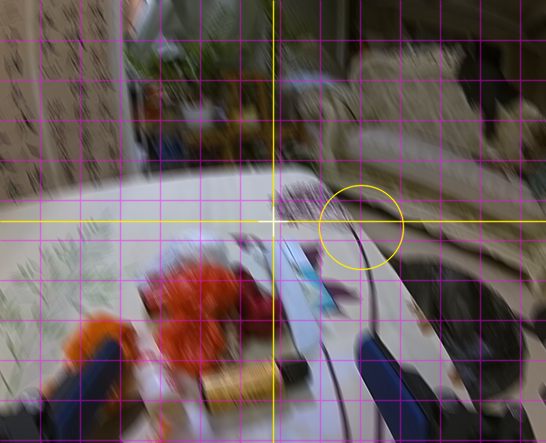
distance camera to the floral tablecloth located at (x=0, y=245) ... 11 inches
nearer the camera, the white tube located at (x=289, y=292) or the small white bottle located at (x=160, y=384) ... the small white bottle
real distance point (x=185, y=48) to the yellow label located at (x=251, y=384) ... 59 inches
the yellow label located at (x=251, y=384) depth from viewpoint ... 6 inches
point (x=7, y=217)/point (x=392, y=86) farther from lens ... point (x=392, y=86)
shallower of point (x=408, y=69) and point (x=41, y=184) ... point (x=41, y=184)
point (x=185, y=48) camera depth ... 47 inches
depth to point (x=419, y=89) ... 68 inches
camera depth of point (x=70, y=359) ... 5 inches
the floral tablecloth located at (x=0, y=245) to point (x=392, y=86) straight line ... 89 inches
